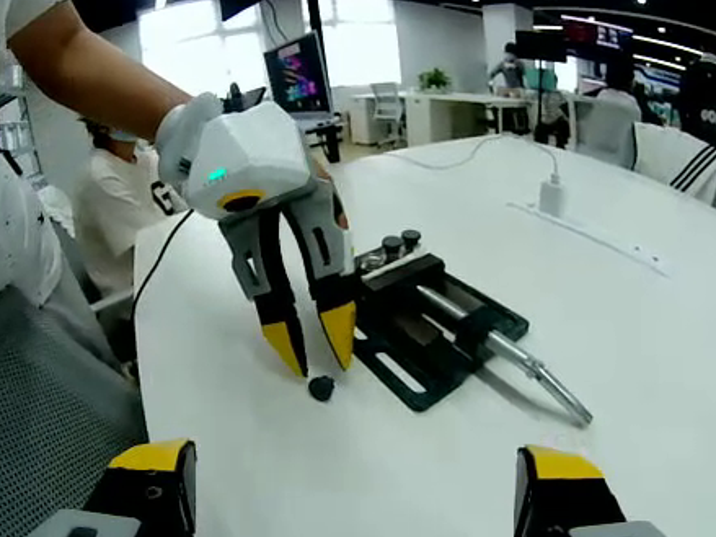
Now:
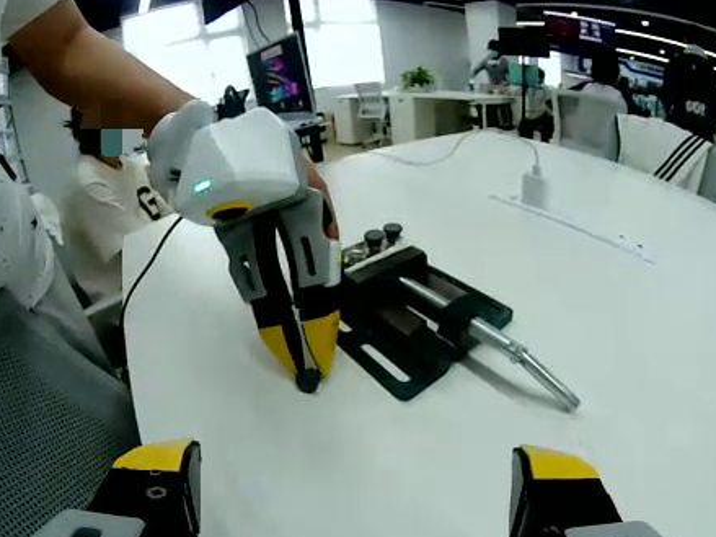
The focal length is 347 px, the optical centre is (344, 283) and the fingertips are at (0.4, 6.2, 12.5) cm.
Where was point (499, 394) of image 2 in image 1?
[513, 407]
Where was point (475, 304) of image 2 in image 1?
[492, 315]
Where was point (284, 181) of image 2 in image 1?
[295, 171]
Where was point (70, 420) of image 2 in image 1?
[78, 420]
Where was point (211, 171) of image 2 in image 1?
[224, 159]
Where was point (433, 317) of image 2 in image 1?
[449, 327]
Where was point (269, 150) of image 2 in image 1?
[280, 141]
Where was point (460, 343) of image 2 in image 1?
[476, 355]
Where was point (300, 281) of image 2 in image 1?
[315, 272]
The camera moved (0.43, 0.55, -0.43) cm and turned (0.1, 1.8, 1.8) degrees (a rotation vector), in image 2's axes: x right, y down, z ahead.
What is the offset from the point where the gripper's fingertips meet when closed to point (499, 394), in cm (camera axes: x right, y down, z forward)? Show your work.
Same point in image 1: (513, 407)
Lens distortion: too large to triangulate
Estimated depth ≈ 22.2 cm
Right of the camera ≈ 11.1 cm
Down from the camera ≈ 7.9 cm
Offset = (right, down, depth) − fingertips = (11.1, 7.9, 22.2) − (0.4, 6.2, 12.5) = (10.7, 1.7, 9.7) cm
Between the fingers? no
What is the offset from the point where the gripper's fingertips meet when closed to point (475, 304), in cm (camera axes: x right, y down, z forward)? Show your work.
Same point in image 1: (492, 315)
Lens distortion: small
Corrected for the turn = (492, 315) rotated by (-0.1, -1.8, -1.8) degrees = (480, 311)
Parallax in y = 311 − 304 = 7 px, too small to triangulate
Estimated depth ≈ 24.5 cm
Right of the camera ≈ 9.7 cm
Down from the camera ≈ 1.6 cm
Offset = (right, down, depth) − fingertips = (9.7, 1.6, 24.5) − (0.4, 6.2, 12.5) = (9.3, -4.6, 12.0) cm
Between the fingers? no
